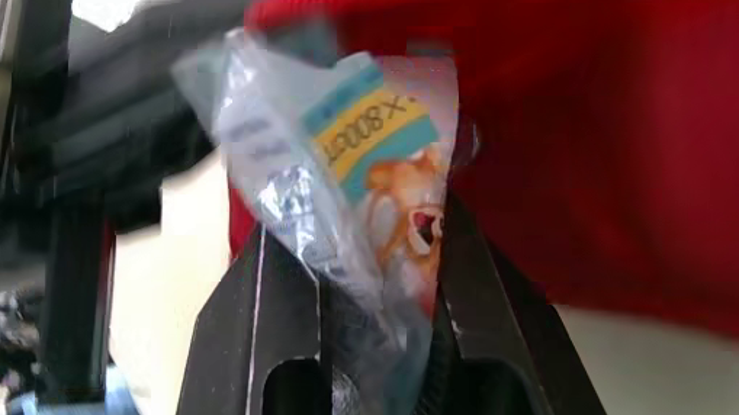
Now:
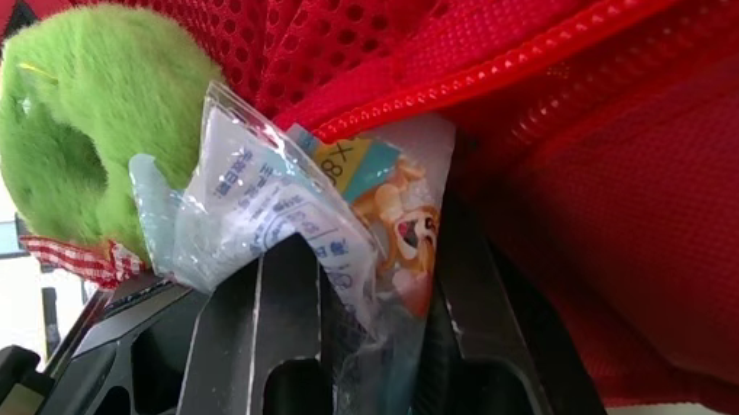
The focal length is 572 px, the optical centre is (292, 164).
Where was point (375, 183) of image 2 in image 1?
moved
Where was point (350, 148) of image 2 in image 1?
moved
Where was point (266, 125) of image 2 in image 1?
moved
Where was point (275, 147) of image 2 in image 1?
moved
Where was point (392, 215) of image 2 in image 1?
moved
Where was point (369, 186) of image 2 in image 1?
moved
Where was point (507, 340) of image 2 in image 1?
on the gripper
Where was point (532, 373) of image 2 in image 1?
on the gripper
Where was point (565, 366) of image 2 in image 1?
on the gripper
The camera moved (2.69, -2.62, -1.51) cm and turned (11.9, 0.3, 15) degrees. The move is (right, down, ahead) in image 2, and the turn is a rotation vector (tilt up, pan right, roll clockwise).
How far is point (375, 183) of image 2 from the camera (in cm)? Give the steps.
Same point in image 1: it moved, so can't triangulate
Depth ≈ 6.7 cm
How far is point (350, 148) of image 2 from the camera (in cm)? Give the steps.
Same point in image 1: it moved, so can't triangulate
Depth ≈ 6.9 cm
